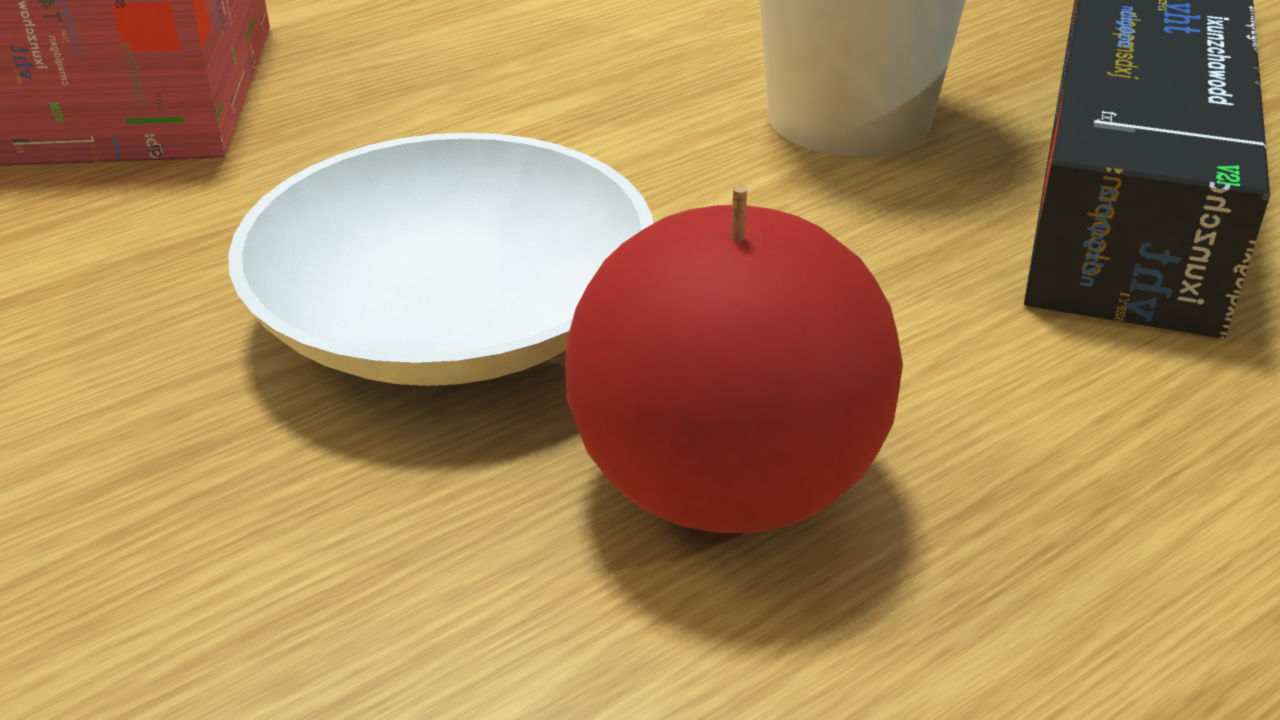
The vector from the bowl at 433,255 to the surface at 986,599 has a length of 162 millimetres.
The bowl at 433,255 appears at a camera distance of 346 millimetres.
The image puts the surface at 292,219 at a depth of 336 millimetres.
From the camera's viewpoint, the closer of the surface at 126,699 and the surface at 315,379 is the surface at 126,699.
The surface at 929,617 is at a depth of 255 millimetres.
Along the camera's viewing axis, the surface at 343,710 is 239 millimetres out.
